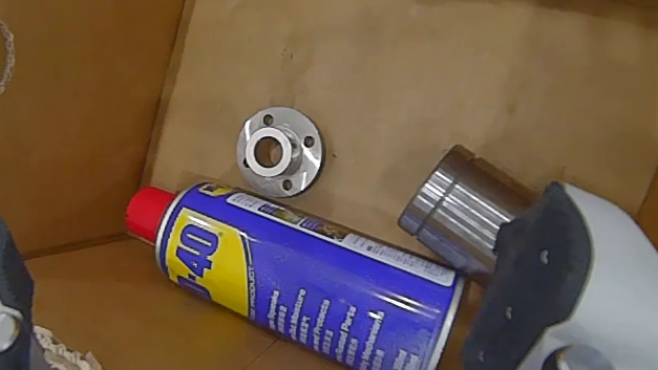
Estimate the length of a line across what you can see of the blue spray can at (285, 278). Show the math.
True size ≈ 6.2 cm
Edges: (263, 325), (314, 218)
Size in pixels = √((314 - 263)² + (325 - 218)²) = 119 px
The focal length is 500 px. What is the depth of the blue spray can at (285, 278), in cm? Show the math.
Distance from the camera = focal length · true size / size in pixels = 500 · 6.2 / 119 = 26.1 cm
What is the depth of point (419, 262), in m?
0.25
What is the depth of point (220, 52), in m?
0.33
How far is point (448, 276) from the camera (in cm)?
23.9
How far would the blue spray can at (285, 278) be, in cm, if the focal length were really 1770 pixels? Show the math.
Distance from the camera = focal length · true size / size in pixels = 1770 · 6.2 / 119 = 92.2 cm
